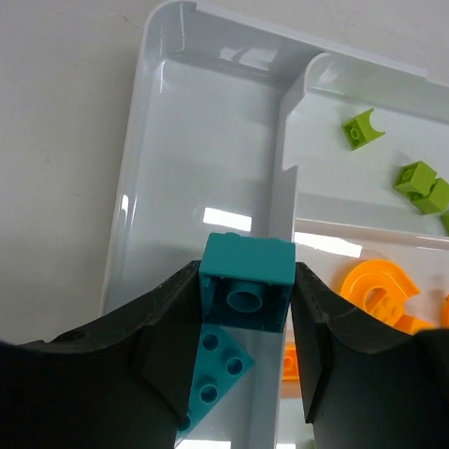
<question>Picture-wise, is the lime green lego at x=359, y=131 up or down from the small square teal-blue plastic brick at x=247, y=273?</question>
<answer>Up.</answer>
<question>Moving the lime green lego at x=359, y=131 horizontally to reach the small square teal-blue plastic brick at x=247, y=273: right or left?</question>
<answer>Left.</answer>
<question>Is the small square teal-blue plastic brick at x=247, y=273 under 6 cm wide? (Y/N)</question>
<answer>Y.</answer>
<question>The lime green lego at x=359, y=131 is the goal; which way does the small square teal-blue plastic brick at x=247, y=273 move relative to the camera: farther or closer?</question>
<answer>Farther.</answer>
